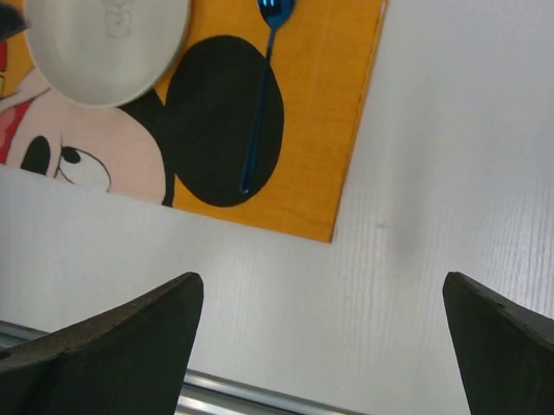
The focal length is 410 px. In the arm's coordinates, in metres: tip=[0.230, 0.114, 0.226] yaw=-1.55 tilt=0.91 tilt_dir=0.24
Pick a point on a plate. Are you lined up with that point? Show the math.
Plate: pixel (107, 29)
Where the gripper would land if lowered straight down: (390, 248)
Error right in the picture ≈ -0.296 m
Error up in the picture ≈ 0.222 m
Picture right, in the arm's axes = (cos(yaw), sin(yaw)) = (cos(-1.55), sin(-1.55)) = (0.021, -1.000)
Picture up, in the arm's axes = (-sin(yaw), cos(yaw)) = (1.000, 0.021)
Move = error right × picture right + error up × picture up = -0.296 × (0.021, -1.000) + 0.222 × (1.000, 0.021) = (0.216, 0.301) m
Target = tip + move = (0.230, 0.114) + (0.216, 0.301) = (0.446, 0.415) m
Distance to move = √(0.216² + 0.301²) = 0.370 m
Lined up (within 0.02 m)? 0.370 ≥ 0.02, so no
